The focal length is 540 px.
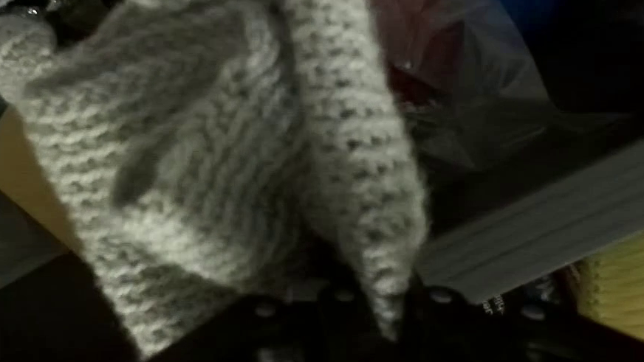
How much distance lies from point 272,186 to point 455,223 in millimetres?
75

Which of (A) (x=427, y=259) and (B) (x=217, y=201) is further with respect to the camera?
(A) (x=427, y=259)

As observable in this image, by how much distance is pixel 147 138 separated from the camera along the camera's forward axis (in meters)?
0.135

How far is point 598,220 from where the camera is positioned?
0.175 m

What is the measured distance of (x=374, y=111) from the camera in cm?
12.3

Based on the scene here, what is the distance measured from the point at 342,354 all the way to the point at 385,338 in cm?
1.1

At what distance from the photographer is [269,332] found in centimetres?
10.9

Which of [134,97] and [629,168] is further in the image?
[629,168]

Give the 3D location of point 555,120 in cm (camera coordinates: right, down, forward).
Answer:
(11.3, -2.9, 28.2)

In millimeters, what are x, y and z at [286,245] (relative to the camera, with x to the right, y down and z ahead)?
(-10, 17, 144)

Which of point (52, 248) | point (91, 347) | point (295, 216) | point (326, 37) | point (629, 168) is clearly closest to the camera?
point (326, 37)

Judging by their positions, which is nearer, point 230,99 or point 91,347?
point 230,99

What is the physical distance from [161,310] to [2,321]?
53.8cm

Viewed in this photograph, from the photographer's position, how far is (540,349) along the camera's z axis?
4.52 inches

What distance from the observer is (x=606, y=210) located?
0.175 metres

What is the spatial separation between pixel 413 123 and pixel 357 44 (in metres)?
0.228

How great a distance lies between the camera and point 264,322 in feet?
0.365

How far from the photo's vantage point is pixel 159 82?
0.446 feet

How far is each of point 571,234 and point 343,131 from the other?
0.309 ft

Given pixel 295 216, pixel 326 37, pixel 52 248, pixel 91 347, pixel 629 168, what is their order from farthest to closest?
pixel 91 347 → pixel 52 248 → pixel 629 168 → pixel 295 216 → pixel 326 37

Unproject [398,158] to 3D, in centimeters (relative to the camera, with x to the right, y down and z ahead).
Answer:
(1.7, -0.5, 12.4)

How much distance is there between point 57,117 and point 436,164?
0.806 feet

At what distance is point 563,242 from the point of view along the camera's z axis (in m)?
0.176
